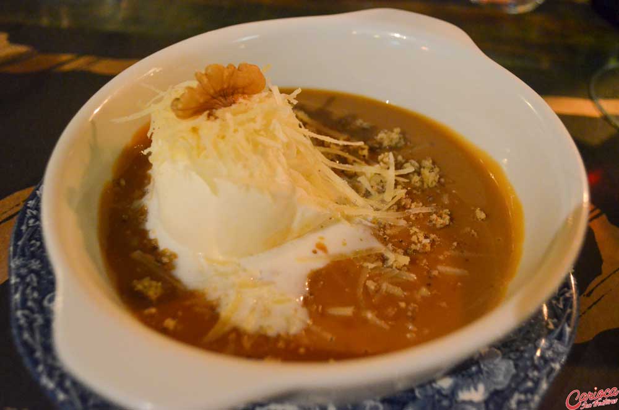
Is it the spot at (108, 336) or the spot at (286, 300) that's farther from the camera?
The spot at (286, 300) is farther.

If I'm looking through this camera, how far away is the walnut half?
The walnut half sits about 20 cm away.

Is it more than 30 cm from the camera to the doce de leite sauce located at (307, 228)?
no

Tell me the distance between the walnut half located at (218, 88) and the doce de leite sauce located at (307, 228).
About 5 cm.

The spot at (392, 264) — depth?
Approximately 21 cm.

